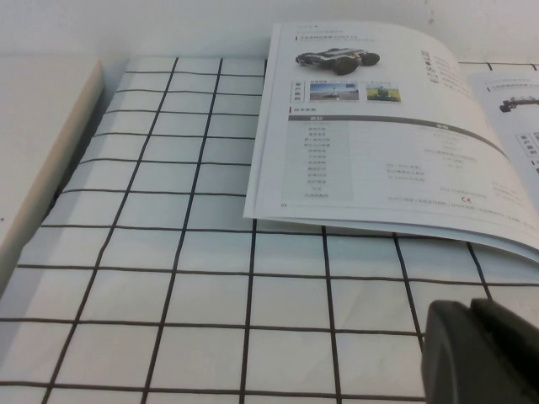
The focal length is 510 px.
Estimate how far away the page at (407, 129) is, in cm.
40.2
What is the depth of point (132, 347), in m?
0.28
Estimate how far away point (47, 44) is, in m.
0.53
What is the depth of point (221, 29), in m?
0.53
